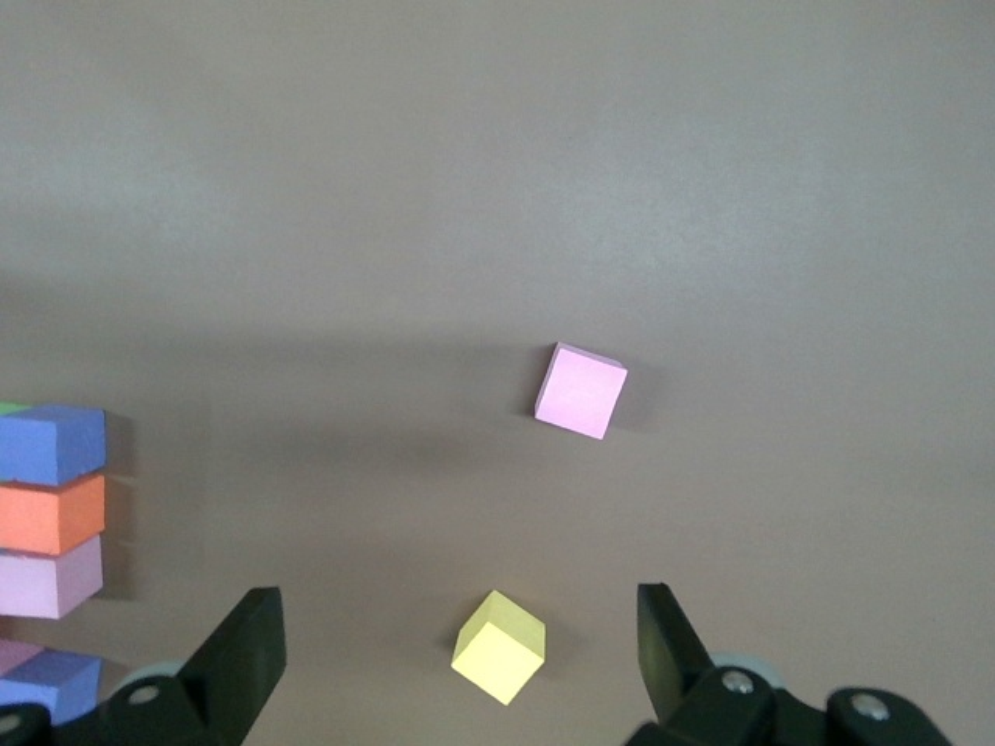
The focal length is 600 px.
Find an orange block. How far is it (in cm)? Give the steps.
Location: (42, 519)
Opposite edges: (52, 488), (52, 554)
Apparent size = 554 - 488 = 66 px
True size ≈ 6.2 cm
Depth = focal length * true size / apparent size = 600 * 6.2 / 66 = 56.4 cm
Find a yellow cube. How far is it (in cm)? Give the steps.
Location: (499, 653)
Opposite edges: (475, 682), (526, 611)
Apparent size = sqrt((526 - 475)^2 + (682 - 611)^2) = 87 px
True size ≈ 7.8 cm
Depth = focal length * true size / apparent size = 600 * 7.8 / 87 = 53.8 cm
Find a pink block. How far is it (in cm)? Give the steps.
Location: (582, 387)
Opposite edges: (568, 428), (593, 352)
Apparent size = sqrt((593 - 568)^2 + (428 - 352)^2) = 80 px
True size ≈ 6.5 cm
Depth = focal length * true size / apparent size = 600 * 6.5 / 80 = 48.8 cm
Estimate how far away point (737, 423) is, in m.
0.549
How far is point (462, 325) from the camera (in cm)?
55.3
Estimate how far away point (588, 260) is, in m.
0.536
